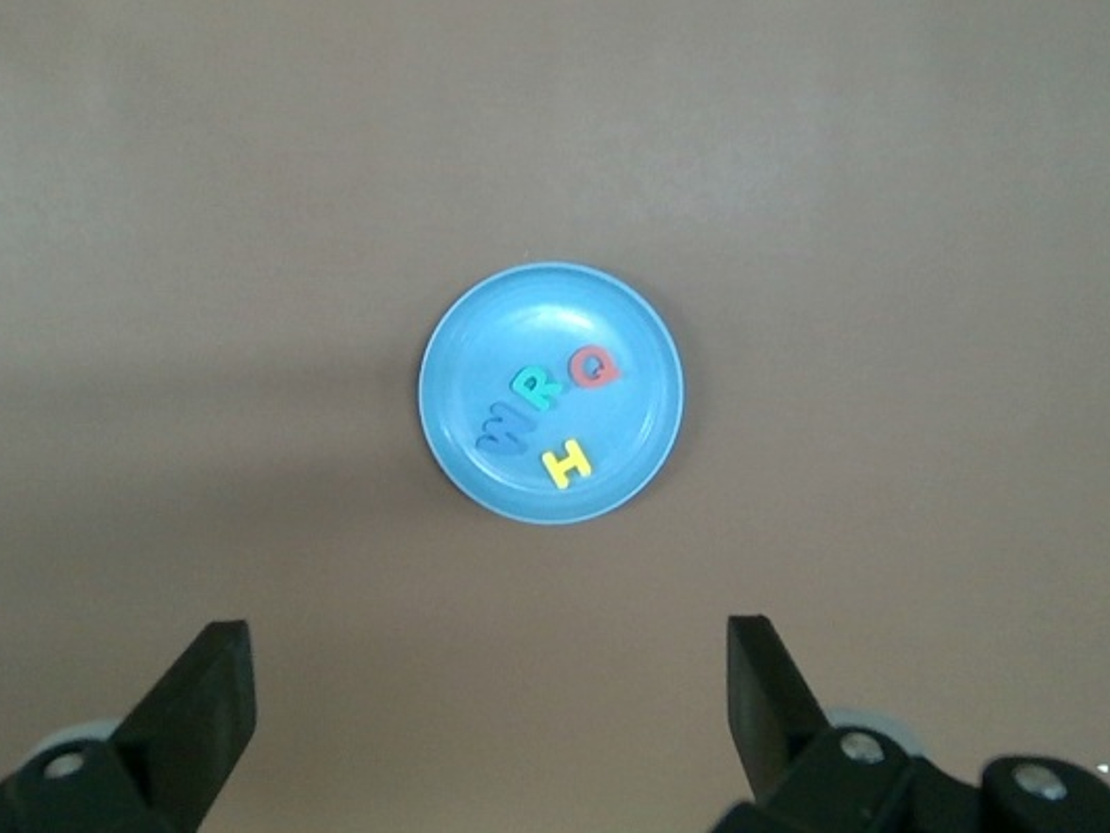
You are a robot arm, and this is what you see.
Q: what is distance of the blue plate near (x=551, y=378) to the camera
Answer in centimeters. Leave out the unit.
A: 62.2
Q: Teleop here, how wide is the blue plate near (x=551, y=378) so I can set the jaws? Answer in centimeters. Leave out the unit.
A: 19.8
